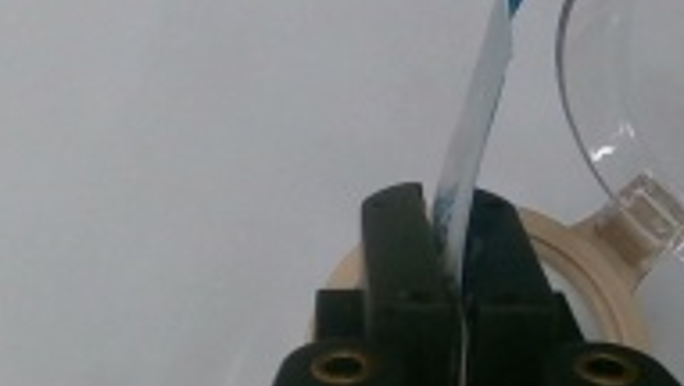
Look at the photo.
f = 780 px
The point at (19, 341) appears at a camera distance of 27.8 cm.
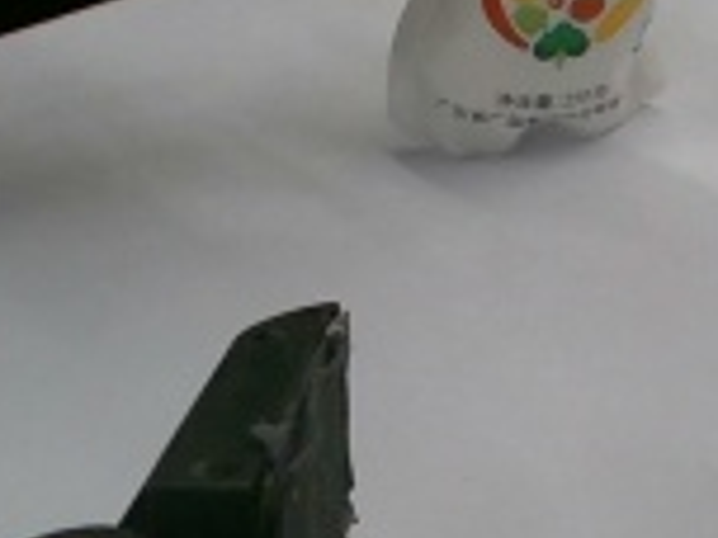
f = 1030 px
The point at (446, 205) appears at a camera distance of 32.0 cm.
